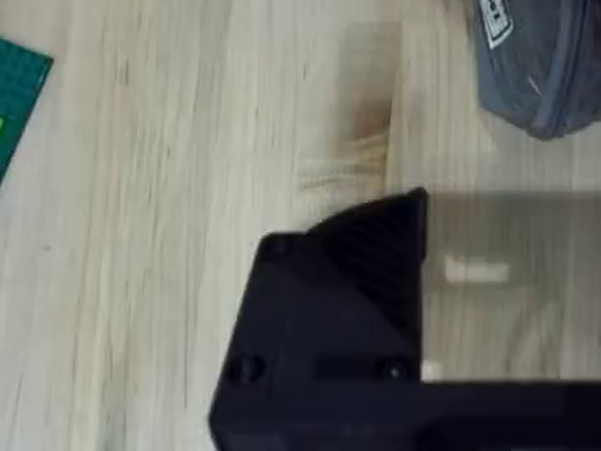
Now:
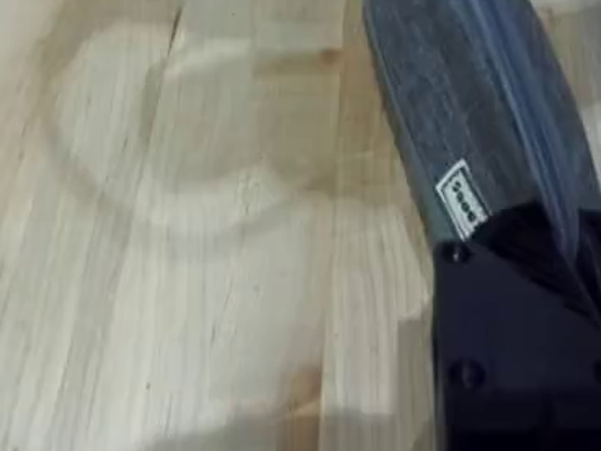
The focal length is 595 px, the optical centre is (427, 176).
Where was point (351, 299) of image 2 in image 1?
[418, 50]
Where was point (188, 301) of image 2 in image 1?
[284, 46]
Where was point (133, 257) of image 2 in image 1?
[238, 8]
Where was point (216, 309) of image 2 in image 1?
[306, 54]
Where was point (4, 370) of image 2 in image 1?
[153, 92]
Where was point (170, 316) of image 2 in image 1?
[270, 57]
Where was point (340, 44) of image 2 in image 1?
out of view
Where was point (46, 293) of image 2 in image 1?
[176, 35]
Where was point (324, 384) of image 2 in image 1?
[393, 118]
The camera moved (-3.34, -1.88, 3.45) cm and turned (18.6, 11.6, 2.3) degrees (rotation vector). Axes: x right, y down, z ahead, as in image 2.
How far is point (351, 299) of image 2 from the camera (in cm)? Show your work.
Match in image 1: (418, 50)
Lens distortion: small
With the camera's turn undone = (418, 50) rotated by (-18.6, -11.6, -2.3) degrees = (294, 248)
Disparity in x = 294 - 351 = -57 px
Pixels from centre = 294 - 427 = -133 px
Depth = (focal length · move right - pixels from centre · move ahead) / disparity = (595 · (-3.34) - (-133) · 3.45) / (-57) = (-1987.3 - (-458.85)) / (-57) = -1528.45 / (-57) = 26.8 cm
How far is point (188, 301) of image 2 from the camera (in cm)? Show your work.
Match in image 1: (284, 46)
Lens distortion: small
With the camera's turn undone = (284, 46) rotated by (-18.6, -11.6, -2.3) degrees = (149, 248)
Disparity in y = 248 - 301 = -53 px
Pixels from centre = 248 - 176 = 72 px
Depth = (focal length · move down - pixels from centre · move ahead) / disparity = (595 · (-1.88) - 72 · 3.45) / (-53) = (-1118.6 - 248.4) / (-53) = -1367 / (-53) = 25.8 cm
